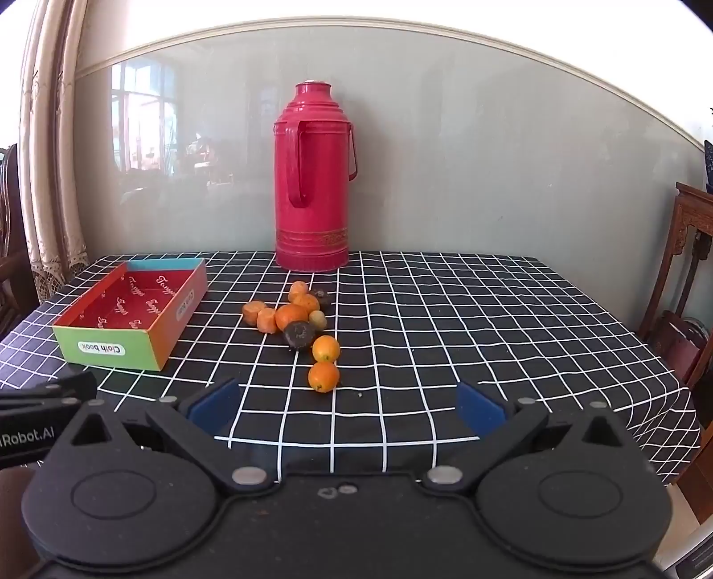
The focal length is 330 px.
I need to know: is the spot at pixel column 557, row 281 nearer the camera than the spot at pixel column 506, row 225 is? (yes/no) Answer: yes
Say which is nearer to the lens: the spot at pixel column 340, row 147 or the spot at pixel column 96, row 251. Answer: the spot at pixel column 340, row 147
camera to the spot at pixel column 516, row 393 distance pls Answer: 320mm
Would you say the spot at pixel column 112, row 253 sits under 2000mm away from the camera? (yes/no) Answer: yes
